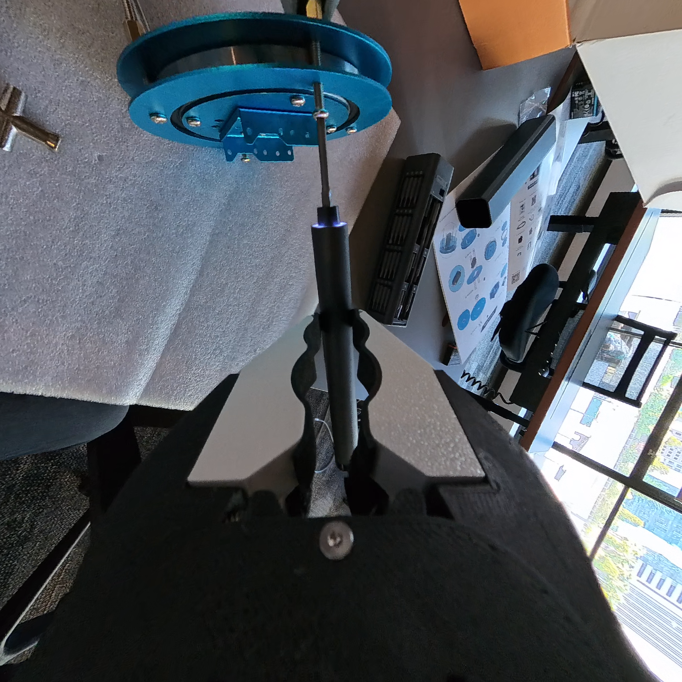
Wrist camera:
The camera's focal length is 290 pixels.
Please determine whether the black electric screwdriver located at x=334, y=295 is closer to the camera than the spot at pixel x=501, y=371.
Yes

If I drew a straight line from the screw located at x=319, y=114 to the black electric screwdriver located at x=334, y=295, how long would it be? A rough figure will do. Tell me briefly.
Around 68 mm, point to point.

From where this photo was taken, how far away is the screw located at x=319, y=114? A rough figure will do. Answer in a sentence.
That's 106 mm.

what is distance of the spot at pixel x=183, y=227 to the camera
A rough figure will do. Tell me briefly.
Estimated at 185 mm.

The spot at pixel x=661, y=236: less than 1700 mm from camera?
No

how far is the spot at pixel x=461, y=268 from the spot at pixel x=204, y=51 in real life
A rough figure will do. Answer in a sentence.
My estimate is 406 mm.

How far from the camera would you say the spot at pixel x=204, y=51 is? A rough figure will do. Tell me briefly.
92 mm, roughly.

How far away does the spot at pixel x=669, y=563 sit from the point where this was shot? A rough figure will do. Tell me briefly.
About 2129 mm.

